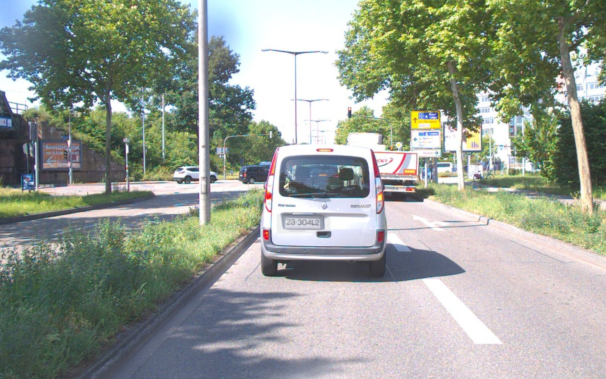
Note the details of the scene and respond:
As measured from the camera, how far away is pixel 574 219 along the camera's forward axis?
548 inches

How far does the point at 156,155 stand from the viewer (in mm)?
76404

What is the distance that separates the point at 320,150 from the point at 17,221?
14763 mm

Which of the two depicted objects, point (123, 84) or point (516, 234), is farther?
point (123, 84)

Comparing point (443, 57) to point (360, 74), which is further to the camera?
point (360, 74)

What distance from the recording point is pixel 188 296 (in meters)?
7.19

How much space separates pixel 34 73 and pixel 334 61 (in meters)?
18.9

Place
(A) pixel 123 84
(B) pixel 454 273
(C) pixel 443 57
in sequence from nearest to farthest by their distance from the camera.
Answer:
(B) pixel 454 273 → (C) pixel 443 57 → (A) pixel 123 84

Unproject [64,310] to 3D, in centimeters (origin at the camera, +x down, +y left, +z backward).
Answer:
(86, 177, -482)

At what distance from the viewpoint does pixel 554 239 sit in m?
12.6

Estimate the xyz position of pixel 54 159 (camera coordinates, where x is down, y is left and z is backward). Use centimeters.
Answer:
(-293, 2498, -6467)

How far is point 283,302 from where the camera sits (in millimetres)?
7281

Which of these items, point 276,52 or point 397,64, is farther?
point 276,52

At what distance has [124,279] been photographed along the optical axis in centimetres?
632

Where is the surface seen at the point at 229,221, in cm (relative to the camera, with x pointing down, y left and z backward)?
(67, 164, -1415)

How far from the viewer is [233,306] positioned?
7030mm

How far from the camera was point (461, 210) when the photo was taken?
21053 mm

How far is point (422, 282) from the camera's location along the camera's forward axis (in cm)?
851

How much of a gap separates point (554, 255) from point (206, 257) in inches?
254

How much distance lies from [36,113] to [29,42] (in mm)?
35101

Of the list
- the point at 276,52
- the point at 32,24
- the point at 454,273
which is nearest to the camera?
the point at 454,273

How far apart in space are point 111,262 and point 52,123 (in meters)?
63.3

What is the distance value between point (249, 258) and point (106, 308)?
515cm
